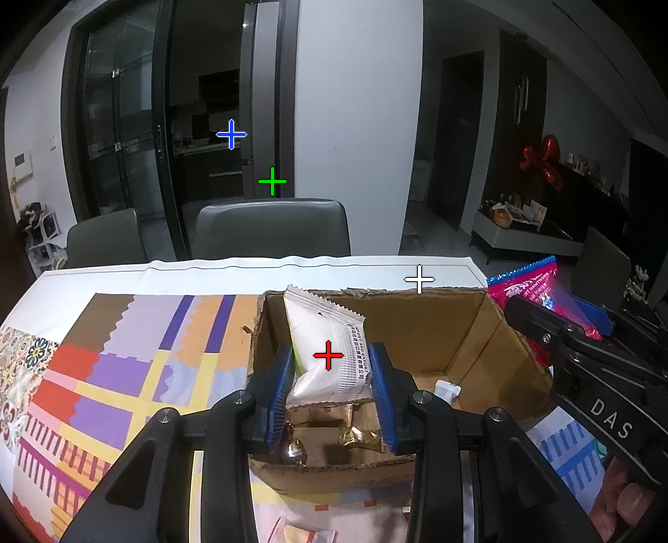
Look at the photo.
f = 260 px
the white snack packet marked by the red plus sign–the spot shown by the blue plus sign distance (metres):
3.490
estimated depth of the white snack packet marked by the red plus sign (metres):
0.097
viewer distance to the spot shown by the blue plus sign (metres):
2.708
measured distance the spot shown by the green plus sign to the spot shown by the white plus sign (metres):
1.035
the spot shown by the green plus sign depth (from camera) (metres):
1.252
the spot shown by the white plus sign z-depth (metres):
0.511
